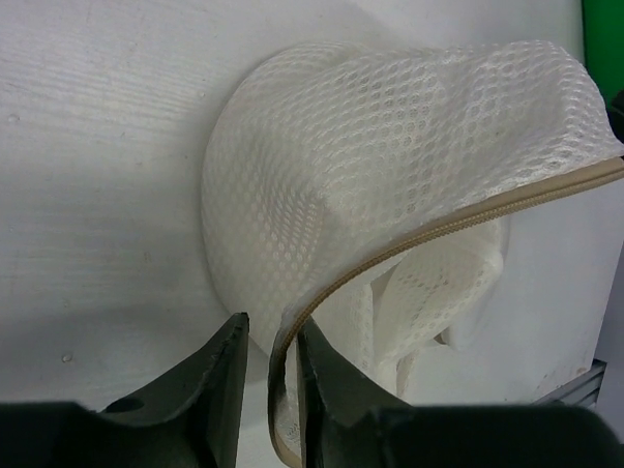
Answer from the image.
Q: lateral offset of the zip from the end effector's fingertips.
=> right 92mm
In the direction the gripper is pointing, how far off is the zip?
=> 7mm
